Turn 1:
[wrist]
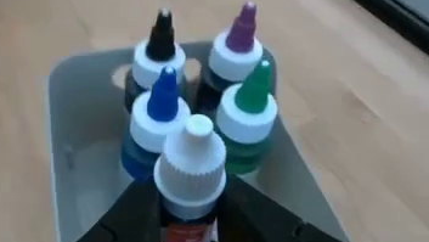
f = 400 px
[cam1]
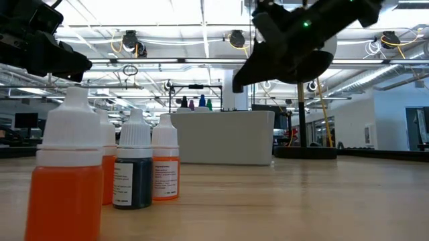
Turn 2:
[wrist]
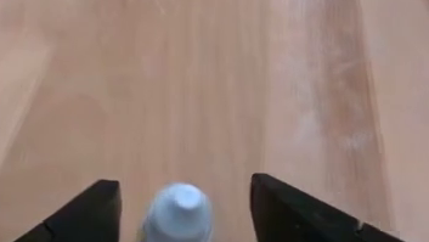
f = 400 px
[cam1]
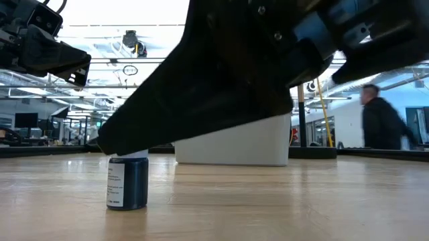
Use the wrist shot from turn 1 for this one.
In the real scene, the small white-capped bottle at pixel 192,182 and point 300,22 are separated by 0.375 meters, point to point.
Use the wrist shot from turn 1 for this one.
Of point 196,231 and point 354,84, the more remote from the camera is point 354,84.
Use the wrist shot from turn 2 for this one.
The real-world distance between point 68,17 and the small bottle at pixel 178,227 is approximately 0.130 meters.
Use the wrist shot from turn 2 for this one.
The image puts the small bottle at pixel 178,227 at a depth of 0.088 meters.
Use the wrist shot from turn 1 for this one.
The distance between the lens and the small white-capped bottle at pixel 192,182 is 0.088 meters.
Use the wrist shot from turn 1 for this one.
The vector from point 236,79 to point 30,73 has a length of 0.189 meters.
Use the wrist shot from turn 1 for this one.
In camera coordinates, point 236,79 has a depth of 0.217 meters.
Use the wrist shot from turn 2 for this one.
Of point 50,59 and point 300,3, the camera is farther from point 300,3.
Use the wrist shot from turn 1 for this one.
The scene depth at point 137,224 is 0.073 meters.
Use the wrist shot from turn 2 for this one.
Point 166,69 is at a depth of 0.170 meters.
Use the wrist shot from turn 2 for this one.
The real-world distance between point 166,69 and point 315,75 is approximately 0.067 meters.
